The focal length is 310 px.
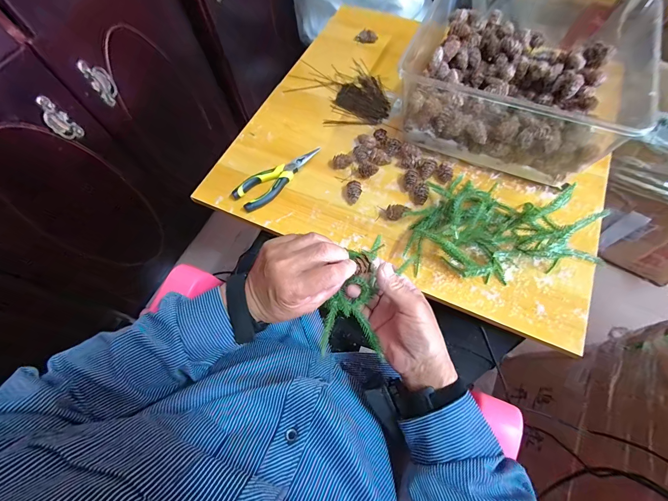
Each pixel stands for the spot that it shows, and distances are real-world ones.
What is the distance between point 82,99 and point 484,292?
0.794 meters

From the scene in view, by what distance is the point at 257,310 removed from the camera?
32.5 centimetres

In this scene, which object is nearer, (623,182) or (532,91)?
(532,91)

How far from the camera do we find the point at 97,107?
62.6 centimetres

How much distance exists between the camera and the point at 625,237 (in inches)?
31.56

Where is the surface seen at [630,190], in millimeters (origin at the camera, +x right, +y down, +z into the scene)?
(685, -138, 714)

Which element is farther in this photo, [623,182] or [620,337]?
[623,182]

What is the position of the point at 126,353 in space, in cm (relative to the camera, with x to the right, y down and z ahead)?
(-21.9, 10.9, 32.5)

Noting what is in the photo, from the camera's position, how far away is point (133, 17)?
2.043ft

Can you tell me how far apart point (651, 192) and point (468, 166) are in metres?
0.539

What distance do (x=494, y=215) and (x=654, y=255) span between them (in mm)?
705

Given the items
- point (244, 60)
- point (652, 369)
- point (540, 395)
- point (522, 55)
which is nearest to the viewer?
point (652, 369)

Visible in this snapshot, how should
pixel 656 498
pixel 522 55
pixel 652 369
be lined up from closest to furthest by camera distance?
1. pixel 656 498
2. pixel 652 369
3. pixel 522 55

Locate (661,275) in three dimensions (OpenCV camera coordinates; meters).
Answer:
(0.880, 0.066, 0.830)

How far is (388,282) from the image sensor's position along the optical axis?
32.9 centimetres

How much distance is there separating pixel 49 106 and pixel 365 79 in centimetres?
56.8

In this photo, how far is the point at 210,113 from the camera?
91.7 cm

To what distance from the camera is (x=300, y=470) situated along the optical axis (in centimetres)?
34.8

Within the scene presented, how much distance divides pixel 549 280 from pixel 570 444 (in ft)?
1.034

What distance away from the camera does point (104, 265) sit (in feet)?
2.715

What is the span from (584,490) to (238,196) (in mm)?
674

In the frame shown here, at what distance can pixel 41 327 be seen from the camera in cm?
74.0
